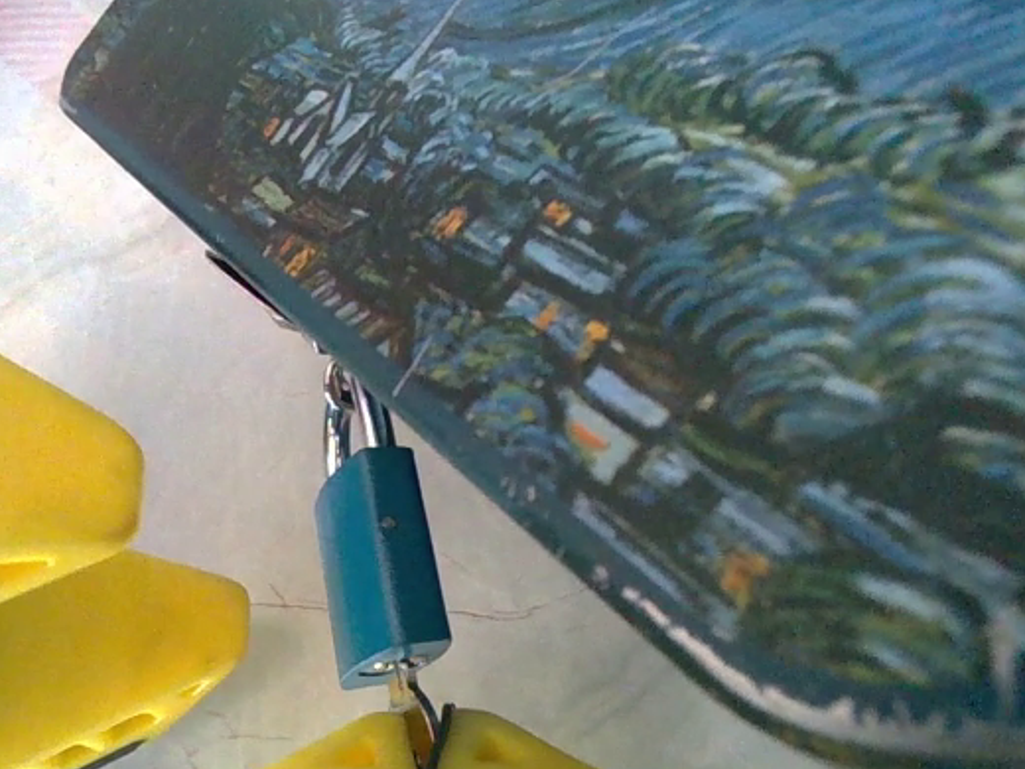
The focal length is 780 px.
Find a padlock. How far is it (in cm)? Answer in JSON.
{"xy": [379, 560], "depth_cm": 9.2}
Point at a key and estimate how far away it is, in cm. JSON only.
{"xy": [418, 702], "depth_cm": 9.1}
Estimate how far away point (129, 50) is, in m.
0.136
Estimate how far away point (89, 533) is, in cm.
7.9
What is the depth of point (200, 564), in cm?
19.2
